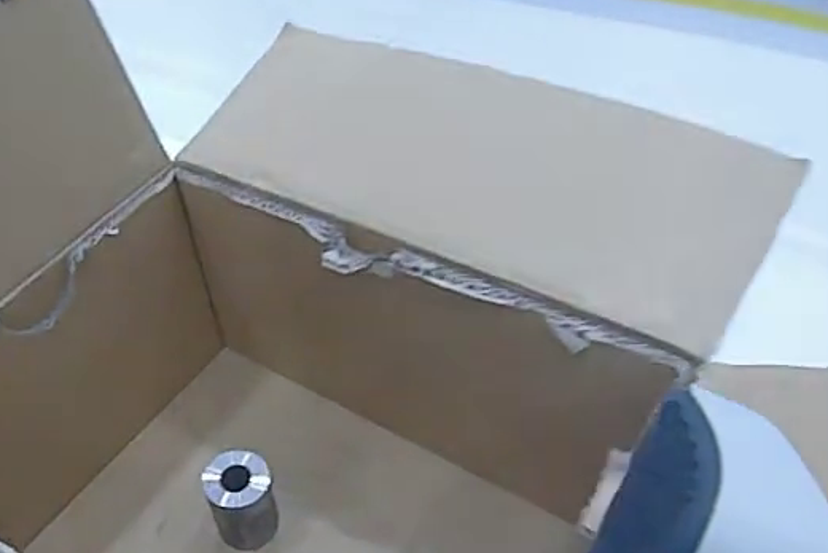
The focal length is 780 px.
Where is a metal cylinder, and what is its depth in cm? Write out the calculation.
Location: (234, 478)
Edges: (226, 452), (258, 547)
Apparent size = sqrt((258 - 226)^2 + (547 - 452)^2) = 100 px
Actual size ≈ 5.9 cm
Distance = focal length * actual size / apparent size = 780 * 5.9 / 100 = 46.0 cm
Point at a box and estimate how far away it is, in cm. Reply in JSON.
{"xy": [433, 286], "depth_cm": 37.6}
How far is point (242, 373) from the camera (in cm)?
53.4
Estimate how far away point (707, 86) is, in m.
1.766
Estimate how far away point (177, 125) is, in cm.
183.2
